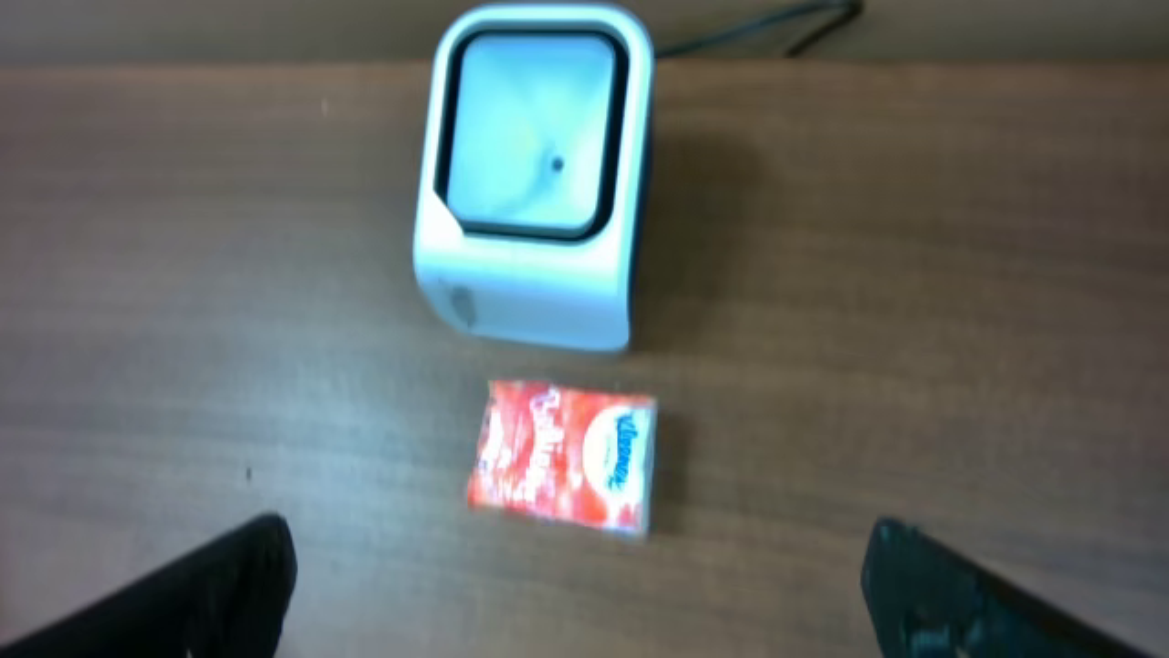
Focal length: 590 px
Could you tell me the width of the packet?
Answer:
7.0 cm
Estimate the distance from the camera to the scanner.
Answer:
22.7 cm
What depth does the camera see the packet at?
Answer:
23.1 cm
